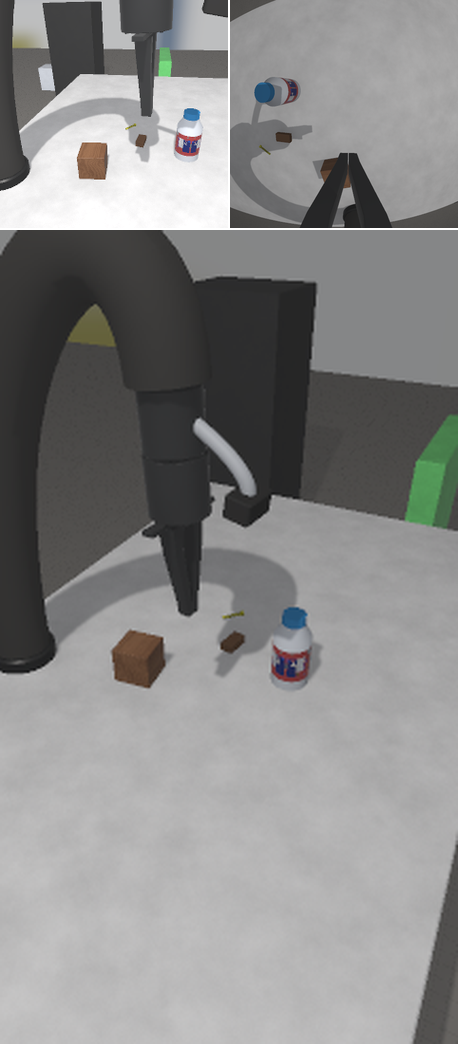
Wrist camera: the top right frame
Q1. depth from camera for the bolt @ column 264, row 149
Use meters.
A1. 0.31 m

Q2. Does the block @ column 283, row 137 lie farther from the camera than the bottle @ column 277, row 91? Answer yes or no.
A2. yes

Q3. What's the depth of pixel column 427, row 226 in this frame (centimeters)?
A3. 113 cm

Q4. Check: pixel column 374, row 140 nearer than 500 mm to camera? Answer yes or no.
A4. yes

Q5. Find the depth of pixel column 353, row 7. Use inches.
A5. 10 in

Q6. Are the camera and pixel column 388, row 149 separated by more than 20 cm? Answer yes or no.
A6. yes

